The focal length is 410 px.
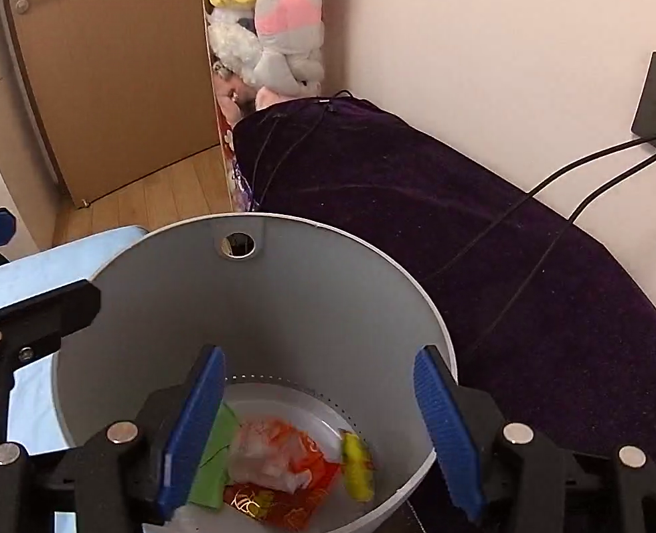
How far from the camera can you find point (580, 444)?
9.80 inches

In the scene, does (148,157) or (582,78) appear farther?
(148,157)

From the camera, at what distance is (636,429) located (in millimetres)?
237

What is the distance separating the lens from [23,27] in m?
0.969

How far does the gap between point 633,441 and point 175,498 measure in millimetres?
324

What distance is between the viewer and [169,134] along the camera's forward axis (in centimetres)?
166.9

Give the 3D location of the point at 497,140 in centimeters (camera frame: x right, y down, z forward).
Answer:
(22.5, -16.4, 49.6)

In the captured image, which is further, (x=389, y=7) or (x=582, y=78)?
(x=389, y=7)

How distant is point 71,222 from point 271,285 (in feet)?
5.127

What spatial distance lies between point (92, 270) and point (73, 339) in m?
0.483

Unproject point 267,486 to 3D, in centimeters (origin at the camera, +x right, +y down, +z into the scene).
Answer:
(-5.6, 21.0, 35.1)

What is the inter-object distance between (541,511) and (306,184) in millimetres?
507

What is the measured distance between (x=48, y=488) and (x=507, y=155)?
0.548m

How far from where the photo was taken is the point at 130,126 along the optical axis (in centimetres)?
151.4

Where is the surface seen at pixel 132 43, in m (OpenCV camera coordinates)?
(-0.764, -0.870, 1.312)

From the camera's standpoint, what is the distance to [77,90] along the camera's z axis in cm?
126.6

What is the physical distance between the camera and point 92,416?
0.660ft

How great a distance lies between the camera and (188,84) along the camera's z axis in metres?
1.592

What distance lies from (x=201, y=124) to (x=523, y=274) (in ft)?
5.645

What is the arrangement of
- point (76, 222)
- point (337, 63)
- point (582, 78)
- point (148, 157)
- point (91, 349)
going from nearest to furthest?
1. point (91, 349)
2. point (582, 78)
3. point (337, 63)
4. point (76, 222)
5. point (148, 157)

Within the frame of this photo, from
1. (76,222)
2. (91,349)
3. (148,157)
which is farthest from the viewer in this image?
(148,157)

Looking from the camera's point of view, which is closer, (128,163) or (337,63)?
(337,63)

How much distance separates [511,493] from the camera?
0.221ft
